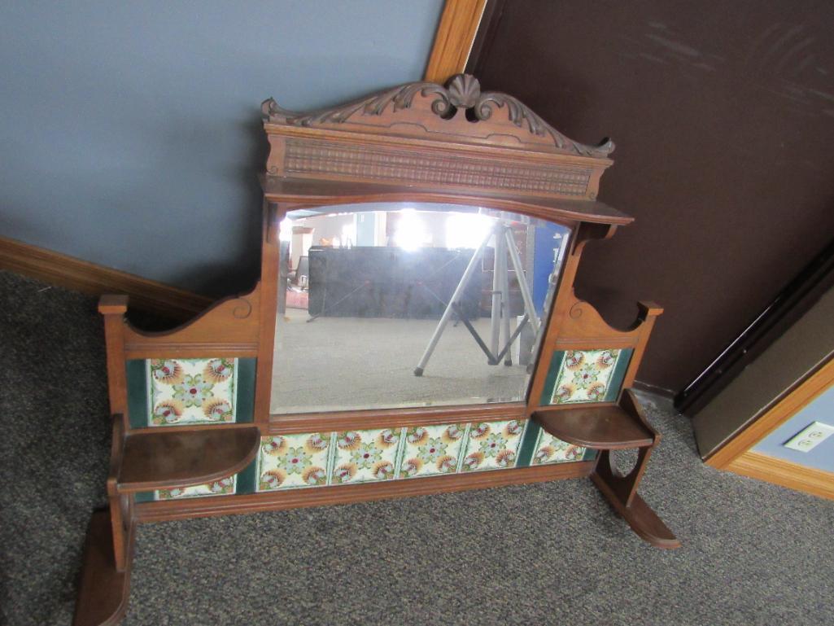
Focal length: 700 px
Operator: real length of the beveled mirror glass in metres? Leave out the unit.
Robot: 0.62
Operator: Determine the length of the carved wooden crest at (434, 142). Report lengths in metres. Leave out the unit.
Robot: 0.65
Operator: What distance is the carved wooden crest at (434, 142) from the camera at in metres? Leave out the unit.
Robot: 1.32
